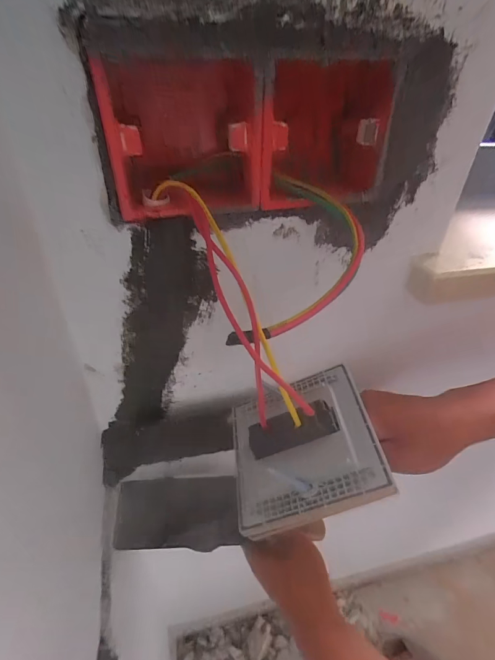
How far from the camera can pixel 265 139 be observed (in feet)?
0.652

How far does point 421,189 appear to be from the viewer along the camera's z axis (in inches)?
10.01

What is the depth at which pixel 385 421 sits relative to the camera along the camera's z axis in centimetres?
30.0

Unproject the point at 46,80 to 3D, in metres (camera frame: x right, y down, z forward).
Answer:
(-0.096, -0.119, 0.168)

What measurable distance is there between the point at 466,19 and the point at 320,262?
0.512 ft

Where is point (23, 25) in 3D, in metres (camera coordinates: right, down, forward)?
(-0.098, -0.133, 0.154)

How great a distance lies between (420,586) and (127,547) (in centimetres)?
90.1

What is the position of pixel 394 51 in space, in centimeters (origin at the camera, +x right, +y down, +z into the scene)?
(8.2, -15.6, 19.8)

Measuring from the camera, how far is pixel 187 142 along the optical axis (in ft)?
0.792

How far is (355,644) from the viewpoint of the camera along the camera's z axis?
0.287m

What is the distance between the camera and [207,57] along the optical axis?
18.2cm

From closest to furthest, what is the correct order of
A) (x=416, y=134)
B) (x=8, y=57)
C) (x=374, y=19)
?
(x=8, y=57) → (x=374, y=19) → (x=416, y=134)

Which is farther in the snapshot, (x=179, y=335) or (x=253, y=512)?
(x=179, y=335)

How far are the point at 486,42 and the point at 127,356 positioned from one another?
31.0 centimetres

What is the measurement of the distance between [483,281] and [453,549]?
1.017 m

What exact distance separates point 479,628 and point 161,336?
1061mm

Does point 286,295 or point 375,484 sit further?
point 286,295

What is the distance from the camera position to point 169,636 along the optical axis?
755 millimetres

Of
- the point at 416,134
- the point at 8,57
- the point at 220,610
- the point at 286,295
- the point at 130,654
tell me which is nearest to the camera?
the point at 8,57

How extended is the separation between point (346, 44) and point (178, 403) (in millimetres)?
287

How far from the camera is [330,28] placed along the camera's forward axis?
7.19 inches

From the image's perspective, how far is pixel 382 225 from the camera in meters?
0.266

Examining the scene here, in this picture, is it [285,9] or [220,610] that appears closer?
[285,9]
